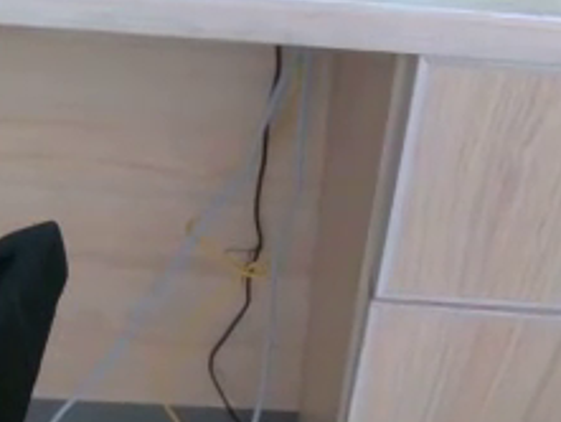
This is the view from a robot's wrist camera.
The spot at (232, 217) is less than 2 meters from camera, true? Return a boolean.
True
camera distance: the spot at (72, 402) less than the spot at (409, 31)? Return a boolean.
False
How far from the spot at (72, 402) is the spot at (409, 31), in m? Leave out the unit.
1.090
How far does the spot at (387, 97) lie from the point of view of this shot, in m? Leave out the unit.
0.319
